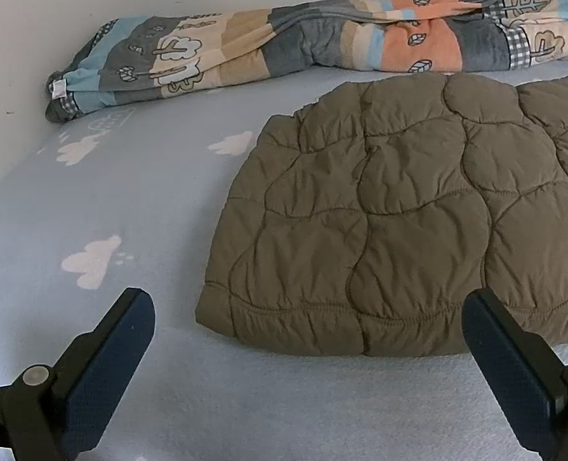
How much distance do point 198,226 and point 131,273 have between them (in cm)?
10.8

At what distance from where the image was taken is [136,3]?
3.934 ft

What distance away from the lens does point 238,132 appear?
67.8 centimetres

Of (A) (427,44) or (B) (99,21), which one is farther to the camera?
(B) (99,21)

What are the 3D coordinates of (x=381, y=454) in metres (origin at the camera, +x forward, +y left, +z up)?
(0.253, -0.069, -0.171)

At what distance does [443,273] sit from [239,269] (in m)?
0.156

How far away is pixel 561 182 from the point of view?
0.881ft

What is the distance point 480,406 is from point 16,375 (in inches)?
18.33

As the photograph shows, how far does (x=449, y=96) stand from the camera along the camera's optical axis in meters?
0.362

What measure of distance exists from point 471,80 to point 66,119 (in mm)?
987

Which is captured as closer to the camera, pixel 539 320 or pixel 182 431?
pixel 539 320

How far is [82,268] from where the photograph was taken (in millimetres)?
474

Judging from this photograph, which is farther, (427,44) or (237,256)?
(427,44)

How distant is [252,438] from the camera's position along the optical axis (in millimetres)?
282

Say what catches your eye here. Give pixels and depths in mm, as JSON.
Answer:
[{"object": "rolled patchwork blanket", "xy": [363, 36], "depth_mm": 755}, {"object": "folded olive-brown quilted garment", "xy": [464, 214], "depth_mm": 278}, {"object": "light-blue bed sheet", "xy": [109, 214], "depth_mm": 556}]

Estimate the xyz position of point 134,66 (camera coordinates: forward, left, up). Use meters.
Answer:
(0.860, 0.378, 0.394)

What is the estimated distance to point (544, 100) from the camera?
1.126 feet

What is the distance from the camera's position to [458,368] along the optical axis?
0.289 m
